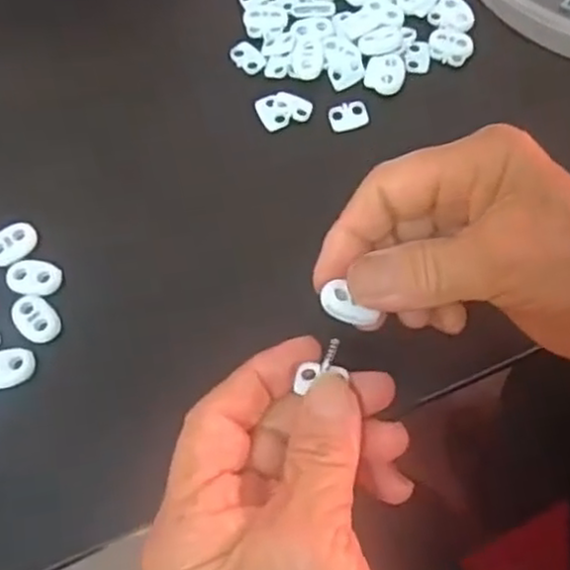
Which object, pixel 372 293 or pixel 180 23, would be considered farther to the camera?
pixel 180 23

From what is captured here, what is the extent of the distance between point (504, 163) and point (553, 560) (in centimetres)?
35.2

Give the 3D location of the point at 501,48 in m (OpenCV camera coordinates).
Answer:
(0.111, -0.120, 0.344)

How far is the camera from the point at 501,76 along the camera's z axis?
0.344m

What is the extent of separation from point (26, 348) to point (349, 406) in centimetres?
14.7

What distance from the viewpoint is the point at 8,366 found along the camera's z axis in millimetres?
307

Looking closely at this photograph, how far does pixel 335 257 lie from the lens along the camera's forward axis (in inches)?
9.90

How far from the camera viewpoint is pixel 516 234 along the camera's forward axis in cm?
21.1

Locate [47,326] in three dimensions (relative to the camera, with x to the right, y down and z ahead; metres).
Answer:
(-0.098, 0.017, 0.313)

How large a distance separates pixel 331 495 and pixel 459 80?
0.738 ft

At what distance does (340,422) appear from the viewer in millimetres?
235

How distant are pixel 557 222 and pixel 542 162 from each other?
0.025 meters

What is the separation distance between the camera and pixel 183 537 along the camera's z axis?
20.9cm

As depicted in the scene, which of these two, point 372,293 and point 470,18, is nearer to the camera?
point 372,293

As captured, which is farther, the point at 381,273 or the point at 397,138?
the point at 397,138

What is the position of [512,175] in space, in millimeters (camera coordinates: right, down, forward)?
(75, -36, 223)

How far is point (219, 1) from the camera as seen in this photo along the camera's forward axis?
36.8 cm

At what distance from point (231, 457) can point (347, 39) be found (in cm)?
22.2

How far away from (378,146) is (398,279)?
0.390 ft

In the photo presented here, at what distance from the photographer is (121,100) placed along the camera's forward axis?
353mm

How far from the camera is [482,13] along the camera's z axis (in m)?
0.350
